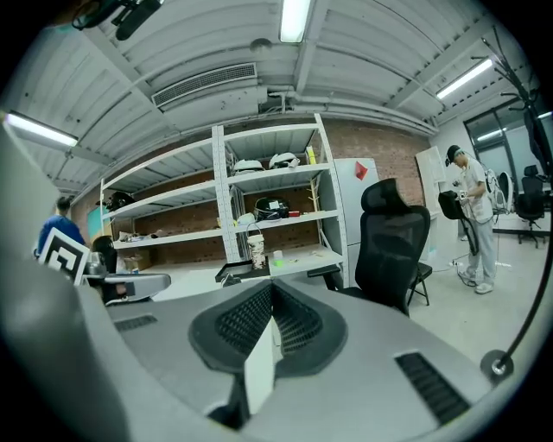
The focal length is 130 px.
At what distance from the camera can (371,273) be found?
2.214ft

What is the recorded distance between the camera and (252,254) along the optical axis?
2.234 ft

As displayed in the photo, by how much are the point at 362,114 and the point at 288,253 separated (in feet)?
8.087

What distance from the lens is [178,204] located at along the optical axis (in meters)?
1.588

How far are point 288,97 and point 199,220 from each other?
210.8 cm

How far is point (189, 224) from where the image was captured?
5.515 ft

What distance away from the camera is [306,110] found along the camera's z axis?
151.6 centimetres

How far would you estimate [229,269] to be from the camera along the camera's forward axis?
2.624ft

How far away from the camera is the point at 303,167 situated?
1062 mm

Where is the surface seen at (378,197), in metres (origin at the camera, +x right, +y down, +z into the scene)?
(0.591, -0.116, 0.628)

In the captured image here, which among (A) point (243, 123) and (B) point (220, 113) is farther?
(A) point (243, 123)

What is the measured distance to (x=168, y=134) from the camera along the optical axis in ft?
4.976

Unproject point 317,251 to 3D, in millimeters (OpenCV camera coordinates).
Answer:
(466, 372, 1353)

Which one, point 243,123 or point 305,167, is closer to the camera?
point 305,167

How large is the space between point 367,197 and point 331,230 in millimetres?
739

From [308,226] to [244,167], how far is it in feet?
3.675

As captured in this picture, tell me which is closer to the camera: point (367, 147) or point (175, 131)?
point (175, 131)

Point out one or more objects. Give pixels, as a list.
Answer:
- person [471,215]
